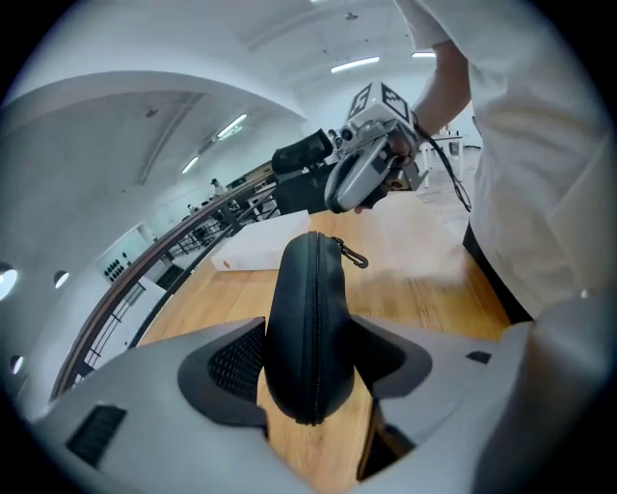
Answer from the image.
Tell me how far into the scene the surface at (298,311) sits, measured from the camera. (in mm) Roughly 99 millimeters.
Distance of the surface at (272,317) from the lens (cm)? Roughly 10.4 centimeters.
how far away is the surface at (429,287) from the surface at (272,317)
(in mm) Roughly 246 millimeters.
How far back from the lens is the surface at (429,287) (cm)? Roughly 19.6 centimeters.
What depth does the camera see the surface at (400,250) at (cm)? Roughly 28.3 centimeters.
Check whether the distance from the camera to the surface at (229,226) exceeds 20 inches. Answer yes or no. Yes.
